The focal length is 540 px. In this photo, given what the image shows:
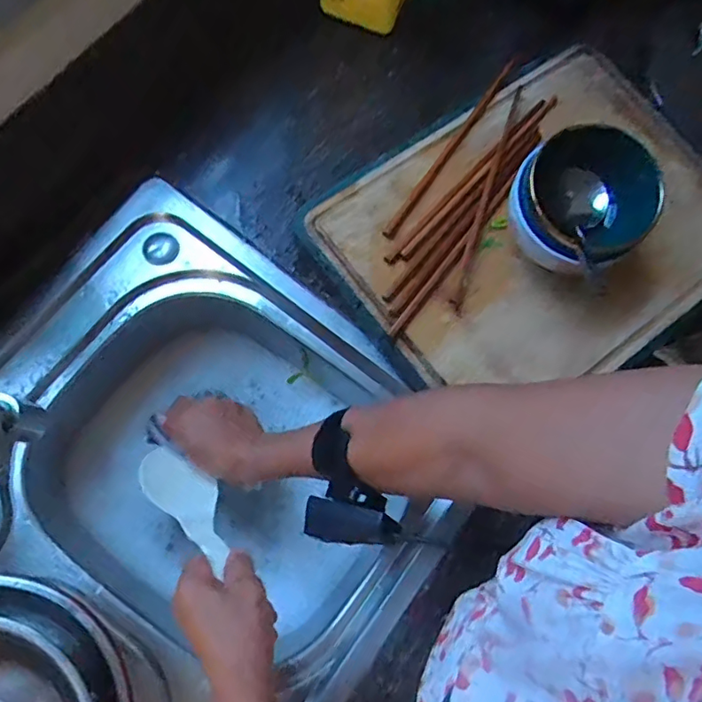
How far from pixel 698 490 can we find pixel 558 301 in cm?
30.0

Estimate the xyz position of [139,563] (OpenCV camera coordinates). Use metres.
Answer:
(-0.208, 0.210, 0.509)

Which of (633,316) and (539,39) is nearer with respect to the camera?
(633,316)

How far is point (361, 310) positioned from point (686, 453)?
31.4 centimetres

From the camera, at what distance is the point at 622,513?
0.823 ft

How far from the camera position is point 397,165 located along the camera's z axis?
52.0 centimetres

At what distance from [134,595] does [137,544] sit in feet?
0.16

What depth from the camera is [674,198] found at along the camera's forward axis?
54.0 centimetres

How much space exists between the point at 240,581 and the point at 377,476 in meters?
0.12

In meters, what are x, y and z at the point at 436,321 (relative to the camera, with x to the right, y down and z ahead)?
(0.077, -0.026, 0.495)

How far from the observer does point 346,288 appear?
49.8cm

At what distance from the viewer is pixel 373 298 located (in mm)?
493

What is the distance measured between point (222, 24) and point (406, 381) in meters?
0.39

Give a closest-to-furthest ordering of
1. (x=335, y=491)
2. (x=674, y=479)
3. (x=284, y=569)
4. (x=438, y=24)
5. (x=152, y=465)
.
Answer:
(x=674, y=479) → (x=335, y=491) → (x=152, y=465) → (x=284, y=569) → (x=438, y=24)

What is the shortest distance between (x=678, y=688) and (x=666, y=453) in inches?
3.37

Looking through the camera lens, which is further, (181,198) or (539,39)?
(539,39)

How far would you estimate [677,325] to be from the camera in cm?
51.8

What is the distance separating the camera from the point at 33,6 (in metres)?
0.48

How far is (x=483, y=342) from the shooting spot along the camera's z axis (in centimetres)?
49.4

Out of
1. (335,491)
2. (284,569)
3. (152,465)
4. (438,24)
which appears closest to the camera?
(335,491)

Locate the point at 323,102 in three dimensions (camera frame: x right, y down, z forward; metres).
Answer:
(-0.029, -0.255, 0.576)

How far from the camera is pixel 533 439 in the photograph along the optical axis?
0.30 m
